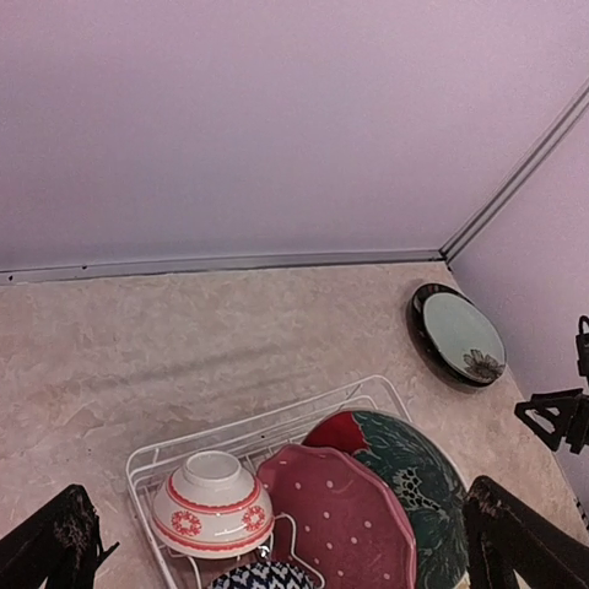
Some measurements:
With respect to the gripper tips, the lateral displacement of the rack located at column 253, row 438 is 2.2 centimetres left.
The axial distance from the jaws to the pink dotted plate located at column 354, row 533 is 14.4 centimetres.
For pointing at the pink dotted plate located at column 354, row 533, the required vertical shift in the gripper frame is down.
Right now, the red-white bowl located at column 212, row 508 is 25.8 centimetres from the gripper tips.
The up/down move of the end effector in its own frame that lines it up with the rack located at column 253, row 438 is 28.3 centimetres down.
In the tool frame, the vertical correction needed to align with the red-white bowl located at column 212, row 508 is 20.5 centimetres down.
